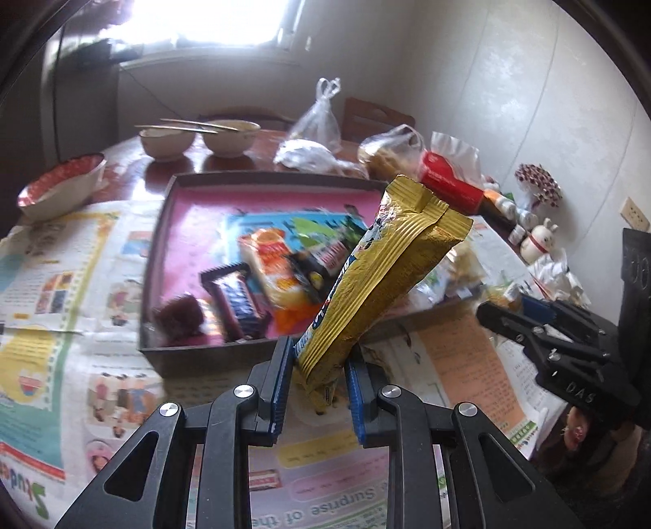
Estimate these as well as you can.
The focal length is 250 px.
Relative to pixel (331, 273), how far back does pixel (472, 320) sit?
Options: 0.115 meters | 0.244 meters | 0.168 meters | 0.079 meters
0.079 meters
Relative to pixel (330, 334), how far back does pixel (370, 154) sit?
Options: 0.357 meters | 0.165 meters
0.357 meters
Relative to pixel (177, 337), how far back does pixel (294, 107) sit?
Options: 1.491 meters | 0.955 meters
0.955 meters
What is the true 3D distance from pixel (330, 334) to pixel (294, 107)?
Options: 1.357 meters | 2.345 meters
1.357 meters
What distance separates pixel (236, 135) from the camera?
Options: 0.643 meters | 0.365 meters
0.365 meters
